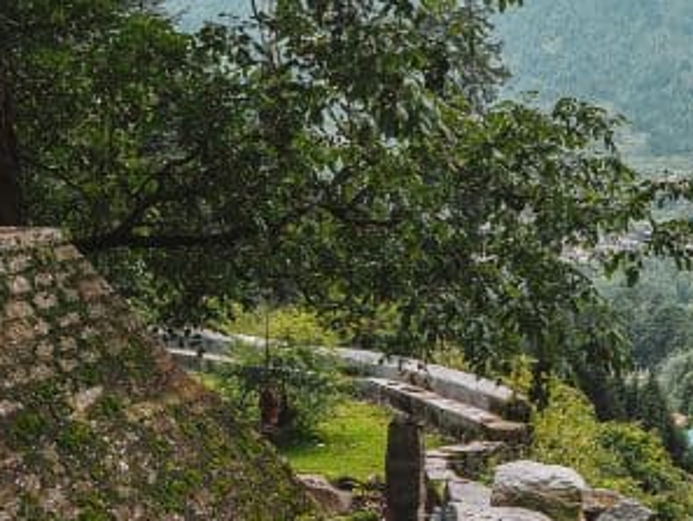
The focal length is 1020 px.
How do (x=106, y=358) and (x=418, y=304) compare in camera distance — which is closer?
(x=106, y=358)

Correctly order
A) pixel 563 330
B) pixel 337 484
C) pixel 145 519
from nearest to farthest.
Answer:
1. pixel 145 519
2. pixel 563 330
3. pixel 337 484

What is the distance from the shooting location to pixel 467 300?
805 cm

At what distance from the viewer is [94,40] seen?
886cm

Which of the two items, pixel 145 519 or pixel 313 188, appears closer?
pixel 145 519

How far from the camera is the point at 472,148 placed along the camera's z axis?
8255mm

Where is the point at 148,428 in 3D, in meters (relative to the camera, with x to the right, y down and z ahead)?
(-1.04, 0.87, 5.67)

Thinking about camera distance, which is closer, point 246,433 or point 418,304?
point 246,433

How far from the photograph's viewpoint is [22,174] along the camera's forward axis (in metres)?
8.93

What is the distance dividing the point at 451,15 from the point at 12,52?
364 cm

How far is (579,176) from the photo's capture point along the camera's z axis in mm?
8483

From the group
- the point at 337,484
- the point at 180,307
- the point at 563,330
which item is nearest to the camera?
the point at 563,330

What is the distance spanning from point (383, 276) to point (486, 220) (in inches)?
37.9

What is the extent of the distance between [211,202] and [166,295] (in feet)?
4.28

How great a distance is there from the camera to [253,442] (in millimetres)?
6594

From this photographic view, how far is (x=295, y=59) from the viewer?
28.2ft

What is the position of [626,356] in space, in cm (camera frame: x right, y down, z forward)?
(234, 80, 846)

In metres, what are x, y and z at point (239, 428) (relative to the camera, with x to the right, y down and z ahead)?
(-0.65, 1.02, 6.54)

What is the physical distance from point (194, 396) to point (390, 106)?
221 cm

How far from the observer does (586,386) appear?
27.6 meters

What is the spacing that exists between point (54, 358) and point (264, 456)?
5.88ft

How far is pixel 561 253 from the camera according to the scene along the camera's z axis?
8544mm

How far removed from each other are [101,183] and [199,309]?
4.75ft
